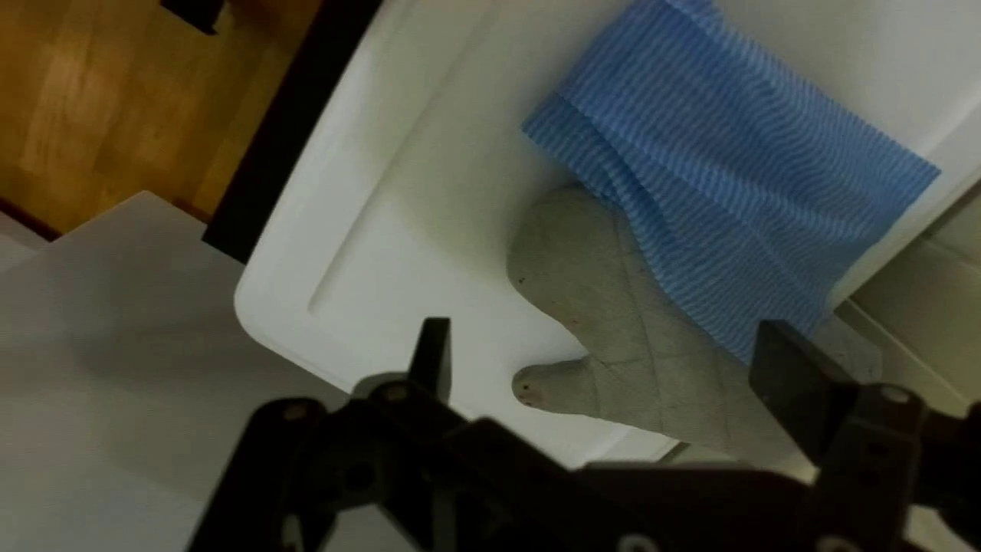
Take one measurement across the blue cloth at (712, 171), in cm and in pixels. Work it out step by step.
Physical span ≈ 14.6 cm
Endpoints: (645, 257), (791, 72)
Span in pixels = sqrt((791 - 645)^2 + (257 - 72)^2) = 236 px
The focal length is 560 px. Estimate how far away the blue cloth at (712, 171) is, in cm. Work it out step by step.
Distance from the camera = focal length * physical span / span in pixels = 560 * 14.6 / 236 = 34.6 cm
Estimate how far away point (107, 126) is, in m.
1.027
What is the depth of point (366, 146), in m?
0.405
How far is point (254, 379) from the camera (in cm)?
83.8
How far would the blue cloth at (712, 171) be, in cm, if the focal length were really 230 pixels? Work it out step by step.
Distance from the camera = focal length * physical span / span in pixels = 230 * 14.6 / 236 = 14.2 cm
